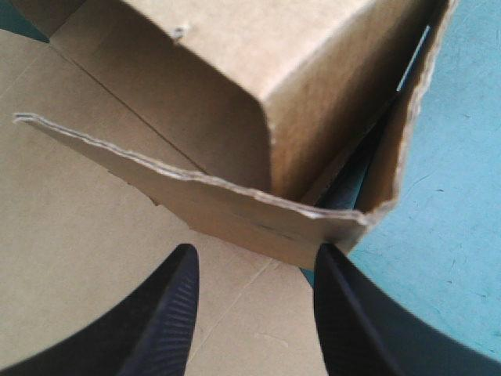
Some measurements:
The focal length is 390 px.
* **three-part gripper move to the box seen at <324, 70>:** 2 centimetres right, then 6 centimetres up, then 0 centimetres back
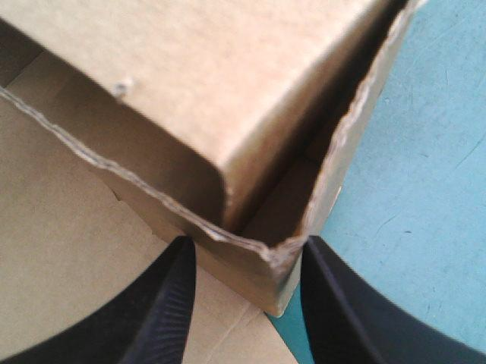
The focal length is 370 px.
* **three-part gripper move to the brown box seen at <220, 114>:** 1 centimetre left, then 6 centimetres up, then 3 centimetres back
